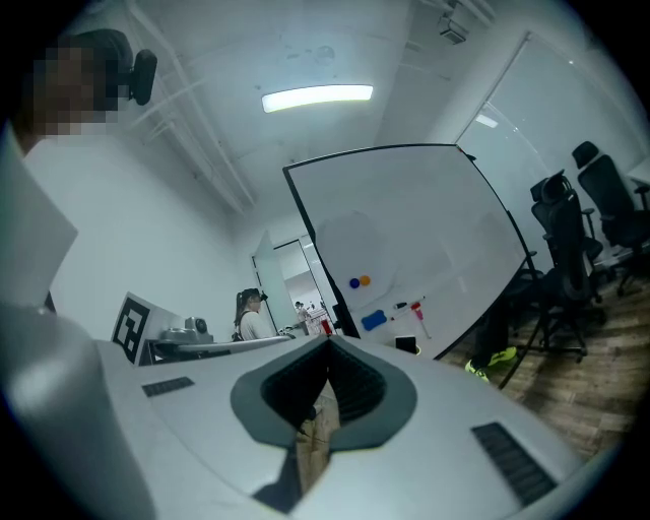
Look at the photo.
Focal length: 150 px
The picture puts the eraser at <375, 320> at a depth of 0.4 m.
From the camera's viewpoint, the closer of point <341, 175> and point <257, 135> is point <341, 175>.
The picture puts point <392, 340> at a depth of 0.4 m.
